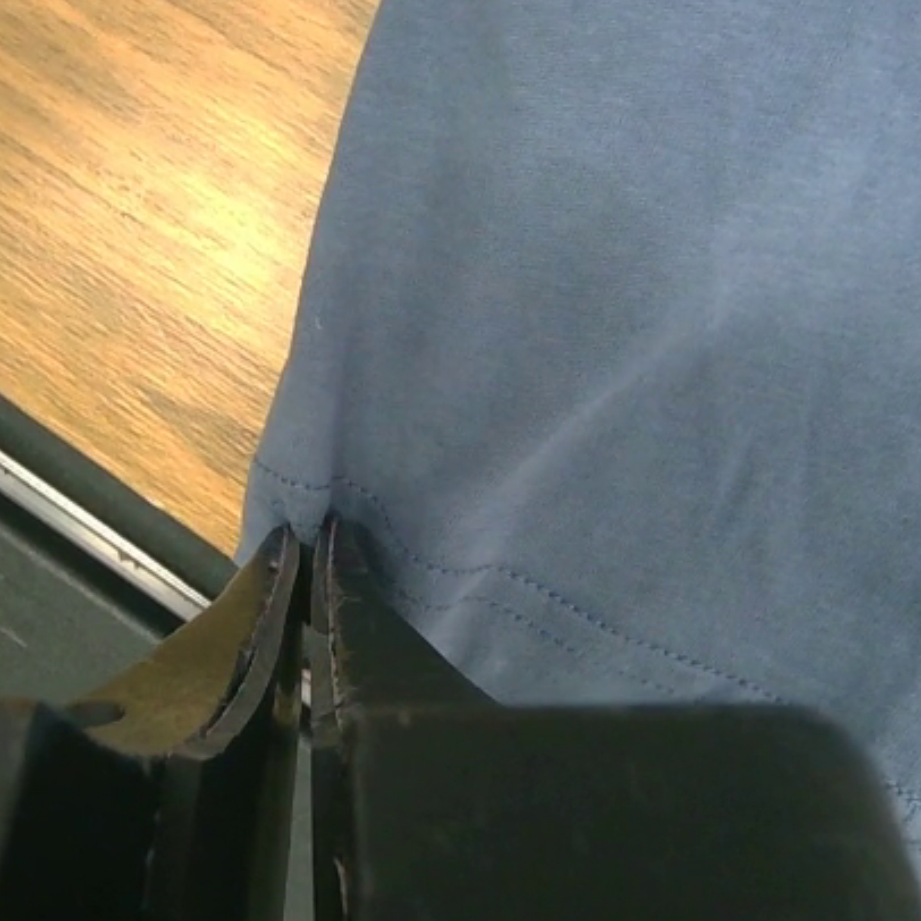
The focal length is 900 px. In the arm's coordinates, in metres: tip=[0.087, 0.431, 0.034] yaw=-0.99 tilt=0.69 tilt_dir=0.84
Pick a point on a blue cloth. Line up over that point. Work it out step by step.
Blue cloth: pixel (672, 373)
Spot straight below the gripper: (320, 533)
Offset right in the picture ≈ 0.057 m
Offset up in the picture ≈ 0.030 m
Picture right, in the arm's axes = (cos(yaw), sin(yaw)) = (cos(-0.99), sin(-0.99)) = (0.549, -0.836)
Picture up, in the arm's axes = (-sin(yaw), cos(yaw)) = (0.836, 0.549)
Move = offset right × picture right + offset up × picture up = 0.057 × (0.549, -0.836) + 0.030 × (0.836, 0.549) = (0.056, -0.031) m
Goal = tip + move = (0.087, 0.431) + (0.056, -0.031) = (0.143, 0.400) m
Distance to move = √(0.056² + (-0.031)²) = 0.064 m
Lined up before the move (within 0.02 m)? 0.064 ≥ 0.02, so no
